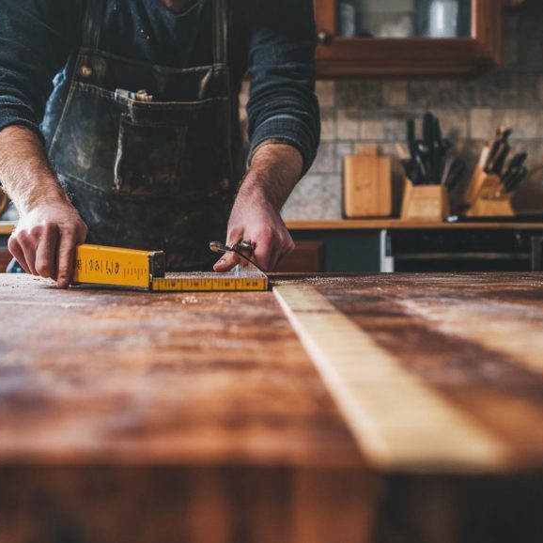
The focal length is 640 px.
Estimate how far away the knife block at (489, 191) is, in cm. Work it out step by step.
Edges: (478, 166), (478, 217)
Real size ≈ 21.4 cm
Apparent size = 217 - 166 = 51 px
Distance = focal length × real size / apparent size = 640 × 21.4 / 51 = 268.5 cm
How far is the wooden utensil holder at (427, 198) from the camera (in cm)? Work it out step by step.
Edges: (401, 201), (448, 201)
Real size ≈ 19.5 cm
Apparent size = 448 - 401 = 47 px
Distance = focal length × real size / apparent size = 640 × 19.5 / 47 = 265.5 cm
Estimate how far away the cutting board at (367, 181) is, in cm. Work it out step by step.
Edges: (367, 143), (367, 218)
Real size ≈ 33.1 cm
Apparent size = 218 - 143 = 75 px
Distance = focal length × real size / apparent size = 640 × 33.1 / 75 = 282.5 cm
